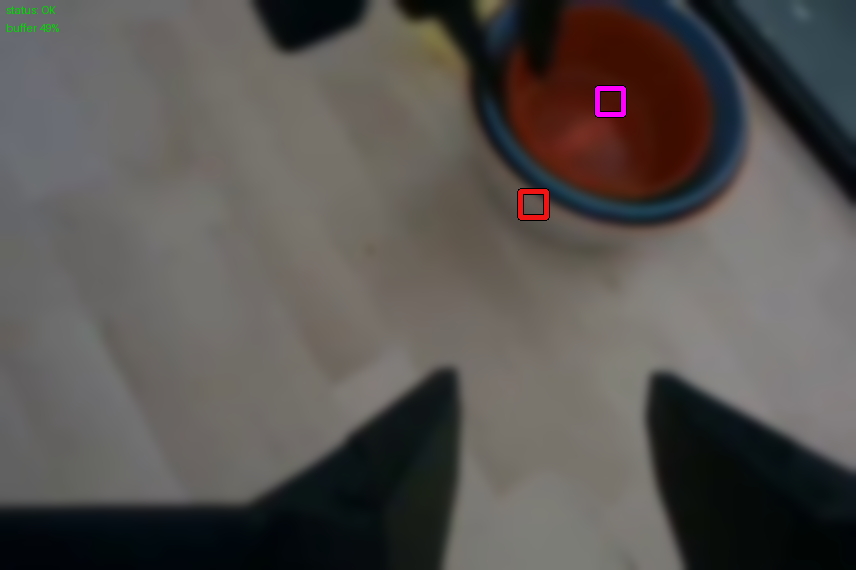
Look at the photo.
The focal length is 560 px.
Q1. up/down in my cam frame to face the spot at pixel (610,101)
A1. up

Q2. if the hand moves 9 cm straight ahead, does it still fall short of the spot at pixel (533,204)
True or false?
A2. true

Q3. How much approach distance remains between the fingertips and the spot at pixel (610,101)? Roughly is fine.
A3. ~29 cm

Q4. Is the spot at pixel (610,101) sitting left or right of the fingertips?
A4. right

